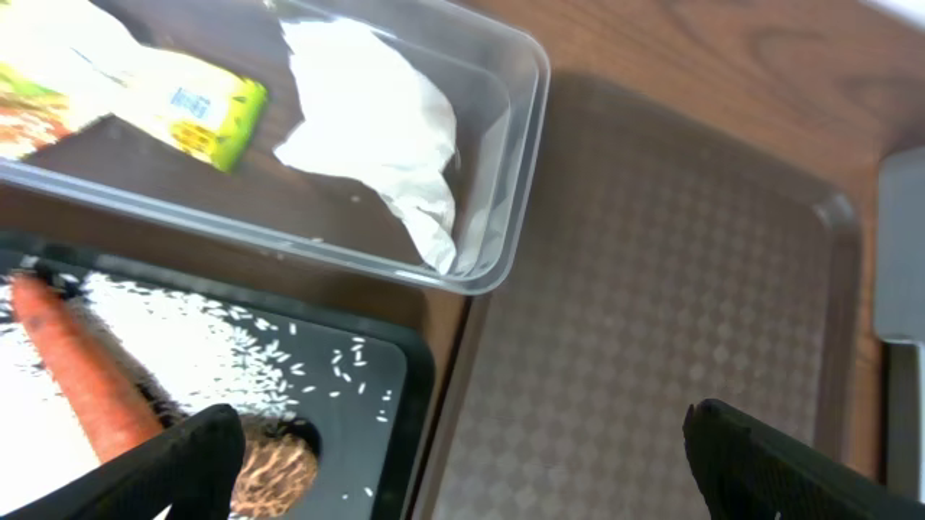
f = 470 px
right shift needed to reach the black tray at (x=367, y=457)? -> no
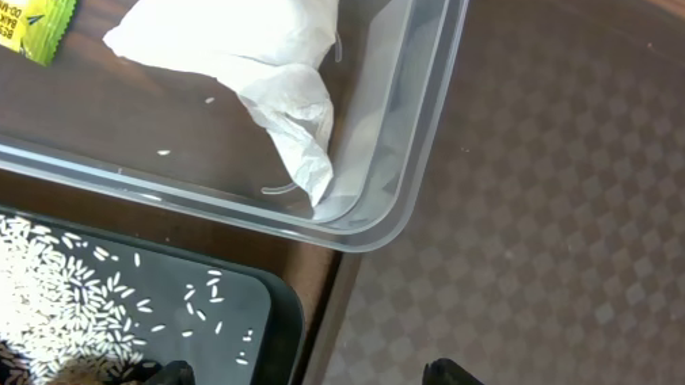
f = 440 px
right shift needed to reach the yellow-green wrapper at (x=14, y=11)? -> no
